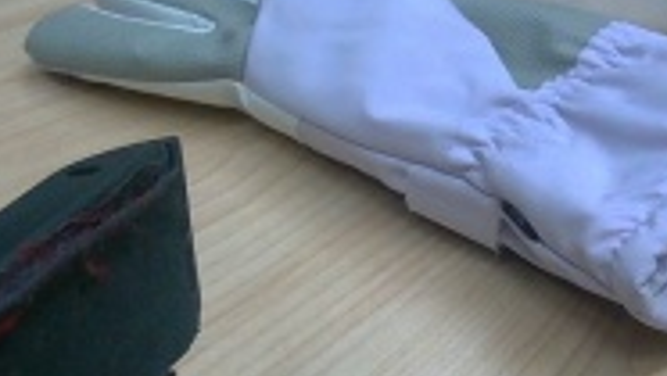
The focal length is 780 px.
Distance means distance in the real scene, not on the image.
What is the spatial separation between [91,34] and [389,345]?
0.151 metres

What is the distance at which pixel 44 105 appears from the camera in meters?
0.272

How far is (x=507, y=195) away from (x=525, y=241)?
13 millimetres

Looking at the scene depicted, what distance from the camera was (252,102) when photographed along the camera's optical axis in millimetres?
227

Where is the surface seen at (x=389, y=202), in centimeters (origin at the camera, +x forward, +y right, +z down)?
(21.3, 1.6, 0.4)

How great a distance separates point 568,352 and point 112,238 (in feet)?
0.381

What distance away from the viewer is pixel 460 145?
0.180 meters

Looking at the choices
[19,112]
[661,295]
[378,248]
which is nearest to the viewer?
[661,295]

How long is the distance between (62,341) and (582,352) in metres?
0.122

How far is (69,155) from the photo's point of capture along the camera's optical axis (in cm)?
24.6

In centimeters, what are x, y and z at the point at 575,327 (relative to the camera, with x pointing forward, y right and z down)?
(16.9, 5.4, 3.2)

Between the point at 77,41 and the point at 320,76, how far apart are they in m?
0.098

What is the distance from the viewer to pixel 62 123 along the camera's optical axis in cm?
26.2

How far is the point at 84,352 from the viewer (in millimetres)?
74

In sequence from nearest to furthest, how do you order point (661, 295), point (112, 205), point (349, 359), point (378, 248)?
point (112, 205) < point (661, 295) < point (349, 359) < point (378, 248)

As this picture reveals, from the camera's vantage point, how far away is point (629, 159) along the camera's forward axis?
0.163m

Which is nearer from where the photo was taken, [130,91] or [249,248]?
[249,248]

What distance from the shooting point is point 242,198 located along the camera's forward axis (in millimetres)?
221

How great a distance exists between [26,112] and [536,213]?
0.176 m

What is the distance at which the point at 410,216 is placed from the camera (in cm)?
20.7

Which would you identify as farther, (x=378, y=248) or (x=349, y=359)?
(x=378, y=248)

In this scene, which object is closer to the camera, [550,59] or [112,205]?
[112,205]

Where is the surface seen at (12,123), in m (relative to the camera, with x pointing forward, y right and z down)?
(0.264, -0.096, -0.020)
